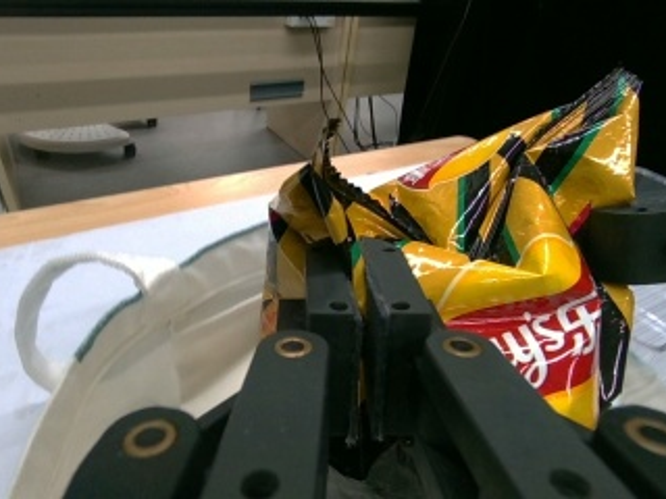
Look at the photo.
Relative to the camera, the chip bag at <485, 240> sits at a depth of 12.9 centimeters.
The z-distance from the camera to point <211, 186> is 53.4 centimeters.
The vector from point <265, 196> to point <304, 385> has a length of 44.8 centimeters.
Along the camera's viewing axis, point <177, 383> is 25.8 centimeters out.
